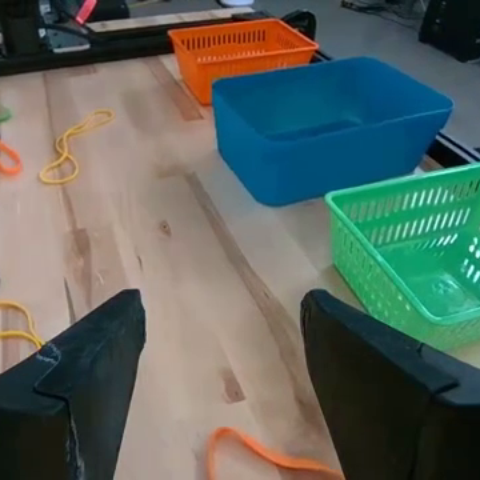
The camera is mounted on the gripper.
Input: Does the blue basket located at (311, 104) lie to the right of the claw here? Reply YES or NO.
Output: YES
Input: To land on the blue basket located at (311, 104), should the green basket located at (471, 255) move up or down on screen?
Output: Up
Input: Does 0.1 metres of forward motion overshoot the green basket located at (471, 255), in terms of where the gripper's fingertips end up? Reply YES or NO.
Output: NO
